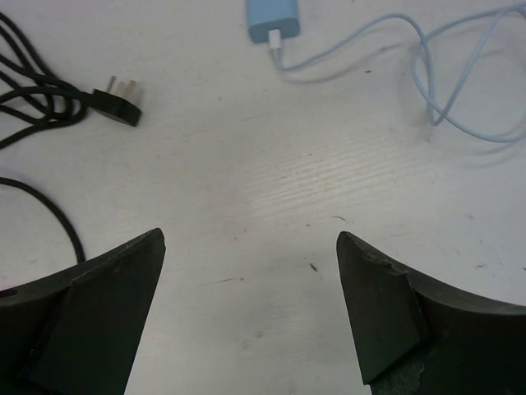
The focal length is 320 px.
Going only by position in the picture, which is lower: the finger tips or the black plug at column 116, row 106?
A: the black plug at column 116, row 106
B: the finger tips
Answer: B
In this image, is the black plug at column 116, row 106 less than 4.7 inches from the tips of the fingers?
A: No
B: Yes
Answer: A
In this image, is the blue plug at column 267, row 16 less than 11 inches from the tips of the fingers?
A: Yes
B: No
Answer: A
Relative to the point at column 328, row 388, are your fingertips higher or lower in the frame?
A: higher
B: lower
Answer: A
